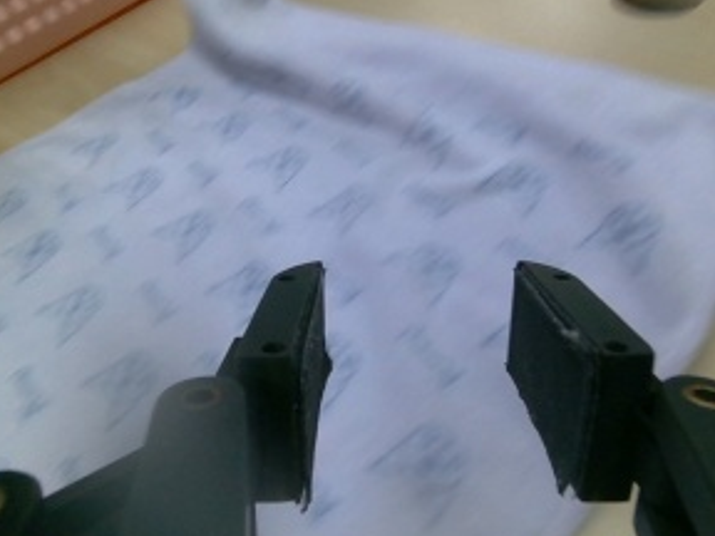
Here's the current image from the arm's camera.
the depth at the spot at pixel (284, 343)?
(A) 2.4 centimetres
(B) 7.7 centimetres
(C) 4.2 centimetres
(D) 13.8 centimetres
(B) 7.7 centimetres
Is the spot at pixel (502, 403) nearer the camera than the spot at pixel (45, 269), or is it the reverse?
(A) the spot at pixel (502, 403)
(B) the spot at pixel (45, 269)
(A) the spot at pixel (502, 403)
Could you estimate how far the spot at pixel (569, 75) is from the camera?
(A) 52.3 centimetres
(B) 95.2 centimetres
(C) 15.8 centimetres
(D) 28.8 centimetres
(D) 28.8 centimetres
